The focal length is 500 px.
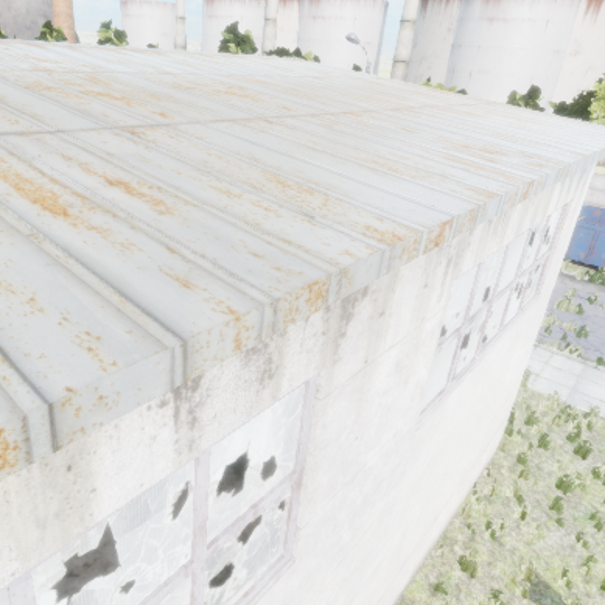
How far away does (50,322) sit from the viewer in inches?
65.4

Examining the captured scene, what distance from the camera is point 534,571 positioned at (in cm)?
1045

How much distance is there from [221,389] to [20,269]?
1.25m

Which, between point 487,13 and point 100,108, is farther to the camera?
point 487,13

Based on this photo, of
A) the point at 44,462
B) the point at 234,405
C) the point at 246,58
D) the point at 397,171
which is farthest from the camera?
the point at 246,58

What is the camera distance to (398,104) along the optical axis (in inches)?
333

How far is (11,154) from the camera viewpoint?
9.93 ft

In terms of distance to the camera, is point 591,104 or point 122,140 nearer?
point 122,140

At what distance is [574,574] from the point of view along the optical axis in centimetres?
1060

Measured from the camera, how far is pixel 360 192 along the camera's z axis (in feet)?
12.1

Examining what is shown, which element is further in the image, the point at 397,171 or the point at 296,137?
the point at 296,137

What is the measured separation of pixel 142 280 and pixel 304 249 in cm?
91

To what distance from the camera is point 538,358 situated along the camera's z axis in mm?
18582

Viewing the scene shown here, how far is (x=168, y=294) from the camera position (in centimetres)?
197

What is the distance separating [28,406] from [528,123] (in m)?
9.58

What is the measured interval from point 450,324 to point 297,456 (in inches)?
392

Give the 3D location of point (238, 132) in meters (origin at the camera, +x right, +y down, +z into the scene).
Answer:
(-0.63, -1.65, 4.67)

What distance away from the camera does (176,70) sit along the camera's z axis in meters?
7.82

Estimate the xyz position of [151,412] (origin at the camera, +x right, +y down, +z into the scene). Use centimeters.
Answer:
(-73, 52, 235)

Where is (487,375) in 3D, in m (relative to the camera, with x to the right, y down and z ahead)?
(3.10, 1.21, 9.05)

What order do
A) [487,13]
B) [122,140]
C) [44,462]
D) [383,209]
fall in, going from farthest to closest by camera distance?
1. [487,13]
2. [122,140]
3. [383,209]
4. [44,462]

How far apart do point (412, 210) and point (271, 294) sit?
1.75 meters

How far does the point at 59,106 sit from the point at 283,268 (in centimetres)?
342
